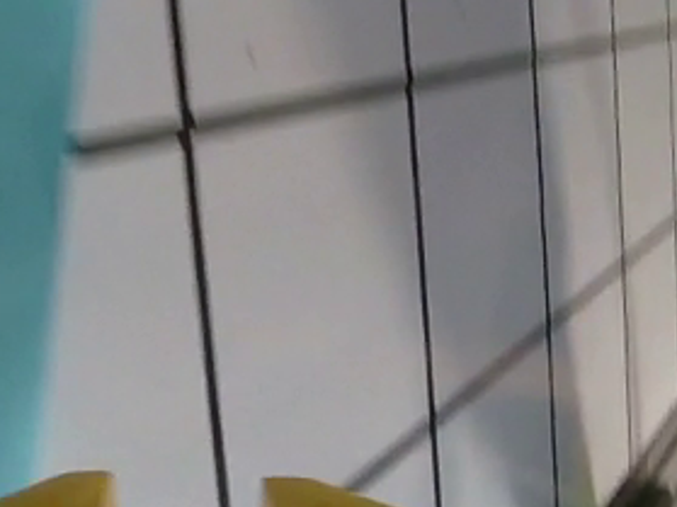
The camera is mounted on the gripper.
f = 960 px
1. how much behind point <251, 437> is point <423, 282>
71 mm.
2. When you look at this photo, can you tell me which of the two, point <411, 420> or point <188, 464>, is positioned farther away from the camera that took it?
Point <411, 420>.
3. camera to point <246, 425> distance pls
215 mm.
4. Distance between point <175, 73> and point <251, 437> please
83 mm.
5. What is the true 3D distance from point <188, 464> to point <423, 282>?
110 mm.
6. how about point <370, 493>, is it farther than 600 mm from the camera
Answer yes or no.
No.
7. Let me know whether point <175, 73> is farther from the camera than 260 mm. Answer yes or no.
No.
